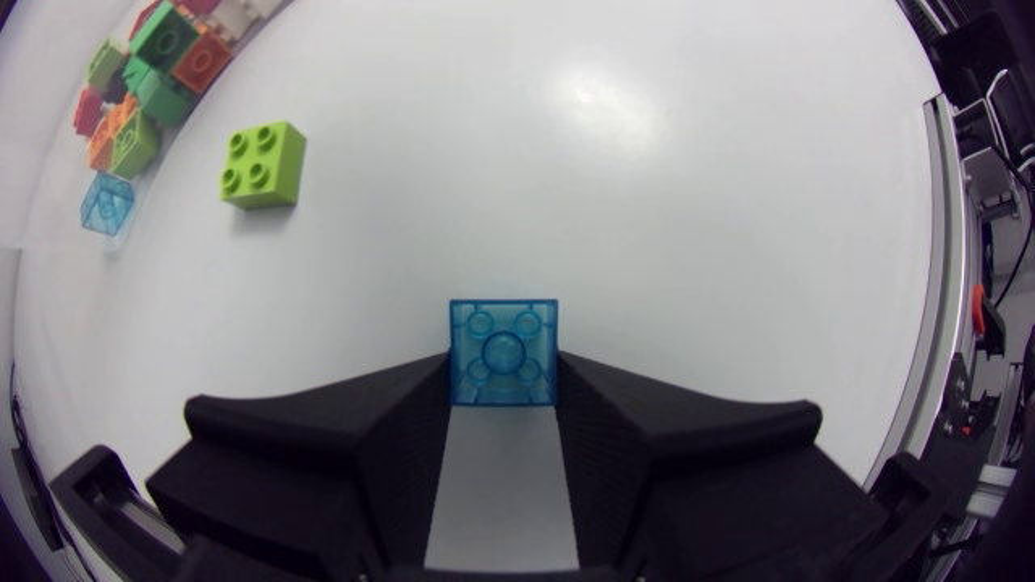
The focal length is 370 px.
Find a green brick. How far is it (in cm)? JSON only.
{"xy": [267, 146], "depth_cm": 11.9}
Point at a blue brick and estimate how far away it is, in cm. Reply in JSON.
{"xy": [502, 330], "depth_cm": 10.1}
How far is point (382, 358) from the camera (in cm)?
12.9
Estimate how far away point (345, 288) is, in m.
0.13
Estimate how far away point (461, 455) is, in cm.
12.3
